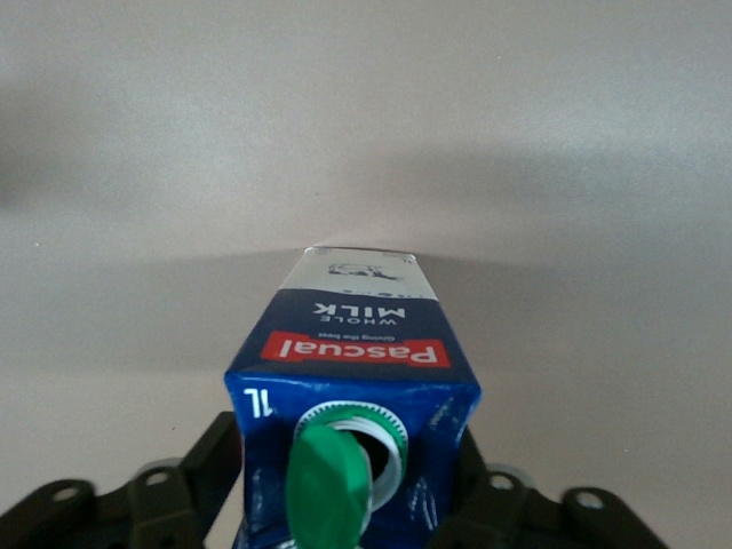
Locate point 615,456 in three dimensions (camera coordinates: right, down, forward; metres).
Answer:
(0.197, 0.142, 0.351)

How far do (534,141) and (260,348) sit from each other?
0.767 ft

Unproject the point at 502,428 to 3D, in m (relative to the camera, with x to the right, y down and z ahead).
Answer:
(0.103, 0.115, 0.342)

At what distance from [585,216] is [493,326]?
0.098 meters

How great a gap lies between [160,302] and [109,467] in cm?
14.8

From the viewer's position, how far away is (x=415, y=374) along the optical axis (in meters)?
0.126

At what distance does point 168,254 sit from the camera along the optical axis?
0.989 ft

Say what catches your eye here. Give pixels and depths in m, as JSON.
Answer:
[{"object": "milk", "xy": [356, 339], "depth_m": 0.148}]

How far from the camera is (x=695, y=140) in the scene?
0.944 feet

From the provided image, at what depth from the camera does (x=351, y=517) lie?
0.101m

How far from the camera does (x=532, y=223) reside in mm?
300

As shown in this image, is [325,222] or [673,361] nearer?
[325,222]

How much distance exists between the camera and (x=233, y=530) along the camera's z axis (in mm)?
365

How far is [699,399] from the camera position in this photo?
1.113 ft

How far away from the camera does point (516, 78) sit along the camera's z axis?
0.905 ft

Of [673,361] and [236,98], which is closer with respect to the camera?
[236,98]

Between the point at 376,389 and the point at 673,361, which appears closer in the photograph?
the point at 376,389

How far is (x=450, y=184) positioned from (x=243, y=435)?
0.720 ft
